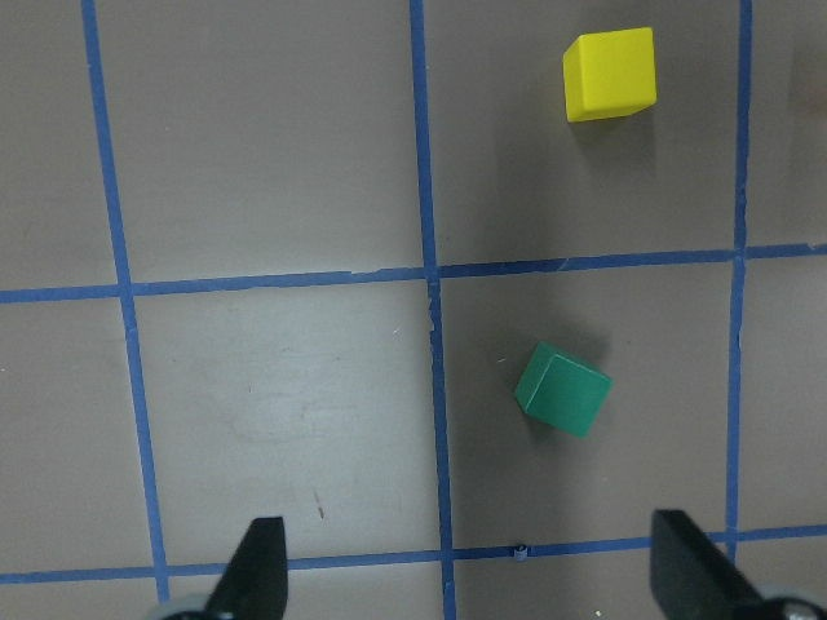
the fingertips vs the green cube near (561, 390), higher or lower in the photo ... lower
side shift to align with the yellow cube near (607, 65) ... right 0.12 meters
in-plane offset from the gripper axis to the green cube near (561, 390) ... right 0.09 meters, then down 0.03 meters
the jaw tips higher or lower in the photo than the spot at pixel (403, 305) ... lower
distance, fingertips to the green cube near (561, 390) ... 0.29 meters
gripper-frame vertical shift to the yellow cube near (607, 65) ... up 0.20 meters
